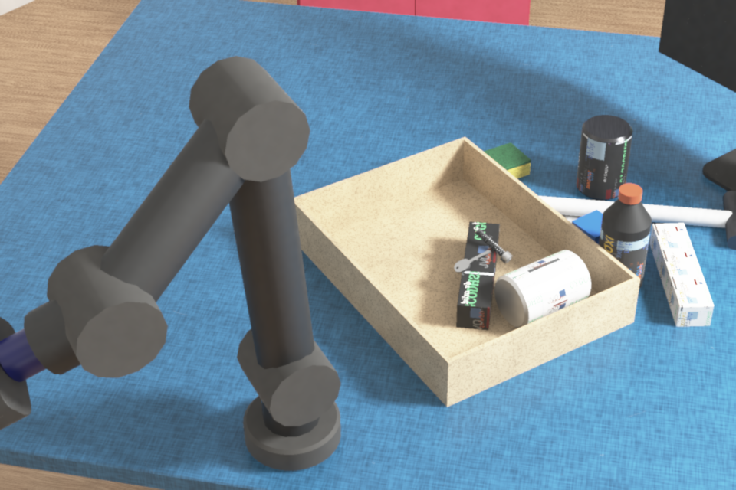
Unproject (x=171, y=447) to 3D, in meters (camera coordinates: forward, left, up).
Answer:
(1.540, 0.237, -0.244)

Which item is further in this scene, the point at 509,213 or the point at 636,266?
the point at 509,213

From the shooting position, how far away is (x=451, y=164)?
1.941 m

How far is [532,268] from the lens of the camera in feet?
5.506

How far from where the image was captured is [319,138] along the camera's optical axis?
2.072 metres

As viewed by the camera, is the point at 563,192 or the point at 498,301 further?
the point at 563,192

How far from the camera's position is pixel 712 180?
1954 mm

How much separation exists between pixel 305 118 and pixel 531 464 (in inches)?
21.12

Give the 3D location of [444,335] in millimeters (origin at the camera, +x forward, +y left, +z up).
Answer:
(1686, -101, -120)

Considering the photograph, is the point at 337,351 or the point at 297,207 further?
the point at 297,207

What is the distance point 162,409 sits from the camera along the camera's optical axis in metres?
1.590

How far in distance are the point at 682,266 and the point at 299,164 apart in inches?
24.51

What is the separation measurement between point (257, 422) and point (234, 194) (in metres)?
0.382

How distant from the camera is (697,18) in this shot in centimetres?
196.5

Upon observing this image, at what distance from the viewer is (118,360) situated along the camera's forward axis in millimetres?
1199

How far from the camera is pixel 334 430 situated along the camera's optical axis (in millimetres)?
1512

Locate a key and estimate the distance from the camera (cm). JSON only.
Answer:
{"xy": [467, 263], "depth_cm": 173.0}

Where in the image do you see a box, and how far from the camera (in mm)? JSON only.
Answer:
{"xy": [681, 276], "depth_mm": 1725}

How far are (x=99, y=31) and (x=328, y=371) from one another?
2.987 metres
